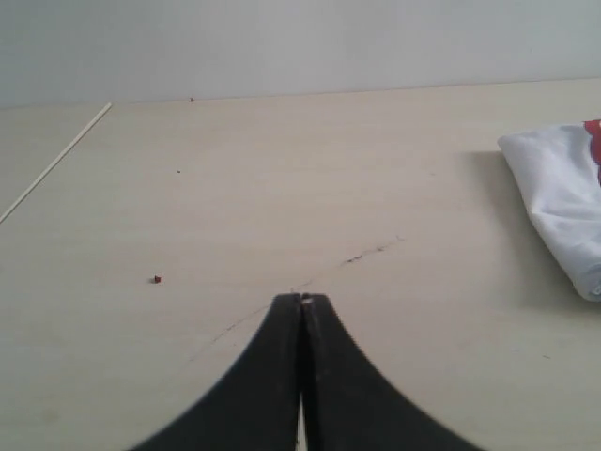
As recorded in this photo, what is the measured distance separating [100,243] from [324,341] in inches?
15.10

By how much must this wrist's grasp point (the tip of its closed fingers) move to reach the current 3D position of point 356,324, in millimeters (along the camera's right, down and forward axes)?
(39, 53, 209)

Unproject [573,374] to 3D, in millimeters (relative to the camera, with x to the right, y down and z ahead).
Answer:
(167, 103, 284)

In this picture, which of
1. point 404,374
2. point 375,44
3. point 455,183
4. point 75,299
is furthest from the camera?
point 375,44

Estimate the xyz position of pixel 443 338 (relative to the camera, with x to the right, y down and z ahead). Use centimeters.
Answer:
(9.7, 9.0, 31.3)

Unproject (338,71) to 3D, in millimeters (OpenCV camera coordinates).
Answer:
(56, -189, 657)

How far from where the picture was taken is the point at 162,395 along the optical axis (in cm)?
29.6

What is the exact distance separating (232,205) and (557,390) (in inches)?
12.07

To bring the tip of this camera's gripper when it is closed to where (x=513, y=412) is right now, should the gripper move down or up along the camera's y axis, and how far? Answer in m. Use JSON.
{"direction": "down", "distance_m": 0.087}

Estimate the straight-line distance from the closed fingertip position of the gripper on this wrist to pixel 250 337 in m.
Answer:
0.219

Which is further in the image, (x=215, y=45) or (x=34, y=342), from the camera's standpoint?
(x=215, y=45)

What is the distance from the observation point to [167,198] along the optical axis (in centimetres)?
47.9

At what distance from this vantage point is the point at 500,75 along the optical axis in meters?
0.656

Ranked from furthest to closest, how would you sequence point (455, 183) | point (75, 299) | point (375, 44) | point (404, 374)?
point (375, 44) > point (455, 183) > point (75, 299) > point (404, 374)

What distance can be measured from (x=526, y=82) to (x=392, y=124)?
0.223 meters

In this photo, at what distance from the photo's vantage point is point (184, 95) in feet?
2.242

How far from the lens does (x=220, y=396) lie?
7.2 centimetres

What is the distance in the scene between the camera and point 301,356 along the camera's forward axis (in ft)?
0.320

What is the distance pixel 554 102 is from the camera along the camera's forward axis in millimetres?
593

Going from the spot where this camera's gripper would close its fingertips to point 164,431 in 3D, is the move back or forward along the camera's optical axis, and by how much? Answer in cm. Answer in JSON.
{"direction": "back", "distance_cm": 5.7}

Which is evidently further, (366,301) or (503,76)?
(503,76)

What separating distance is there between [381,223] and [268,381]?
0.352 m

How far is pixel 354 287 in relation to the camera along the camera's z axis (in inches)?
14.07

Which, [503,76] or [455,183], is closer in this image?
[455,183]

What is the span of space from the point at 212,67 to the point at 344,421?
645 millimetres

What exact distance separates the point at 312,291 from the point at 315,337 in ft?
0.880

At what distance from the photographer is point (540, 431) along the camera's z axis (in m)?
0.258
